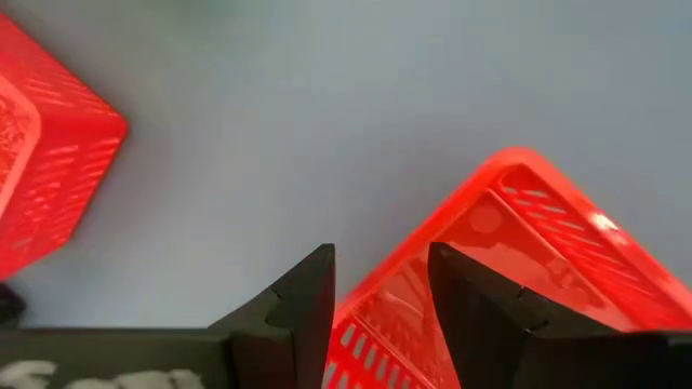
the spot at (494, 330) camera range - 3 in
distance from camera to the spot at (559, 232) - 5 in
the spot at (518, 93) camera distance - 5 in
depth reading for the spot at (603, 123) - 5 in
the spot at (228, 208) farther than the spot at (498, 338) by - 4 in
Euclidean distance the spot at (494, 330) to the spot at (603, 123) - 4 in
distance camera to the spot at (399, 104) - 6 in
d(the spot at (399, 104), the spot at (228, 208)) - 4 in
